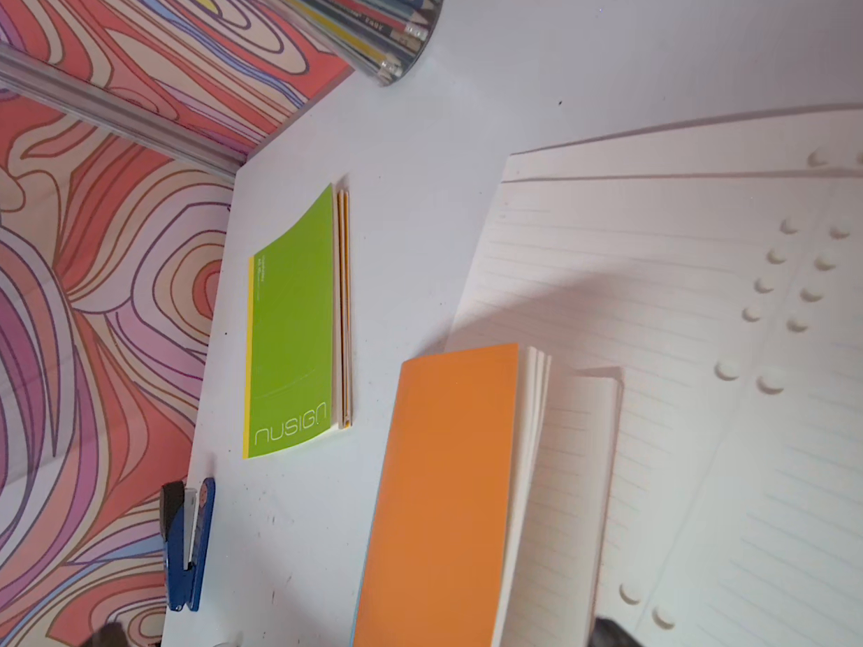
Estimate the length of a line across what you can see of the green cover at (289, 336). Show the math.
Physical span ≈ 21.2 cm
Endpoints: (289, 446), (290, 227)
Span in the image = sqrt((290 - 289)^2 + (446 - 227)^2) = 219 px
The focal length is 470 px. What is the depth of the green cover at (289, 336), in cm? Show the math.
Distance = focal length * physical span / span in the image = 470 * 21.2 / 219 = 45.5 cm
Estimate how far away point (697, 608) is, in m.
0.17
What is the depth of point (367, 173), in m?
0.41
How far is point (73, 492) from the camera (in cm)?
67.7
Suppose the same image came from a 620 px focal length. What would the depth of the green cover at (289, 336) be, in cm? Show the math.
Distance = focal length * physical span / span in the image = 620 * 21.2 / 219 = 60.0 cm
